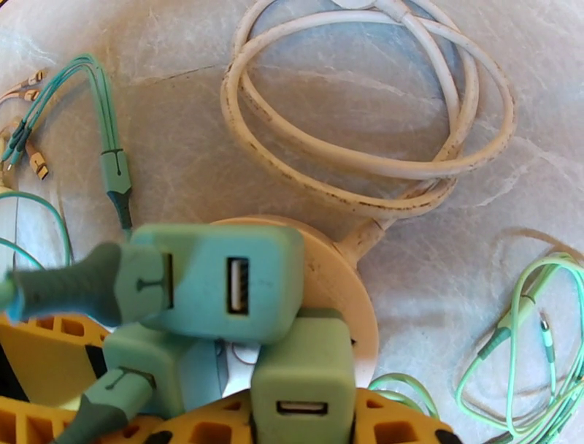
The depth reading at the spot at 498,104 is 12 centimeters.
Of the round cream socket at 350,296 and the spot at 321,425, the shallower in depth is the spot at 321,425.
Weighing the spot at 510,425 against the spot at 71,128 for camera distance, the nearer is the spot at 510,425.
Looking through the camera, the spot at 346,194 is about 12 centimeters away.
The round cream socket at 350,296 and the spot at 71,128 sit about 19 centimeters from each other.
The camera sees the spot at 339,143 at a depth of 13 centimeters.
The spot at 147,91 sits 13 centimeters from the camera.
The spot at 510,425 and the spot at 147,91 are 27 centimeters apart.
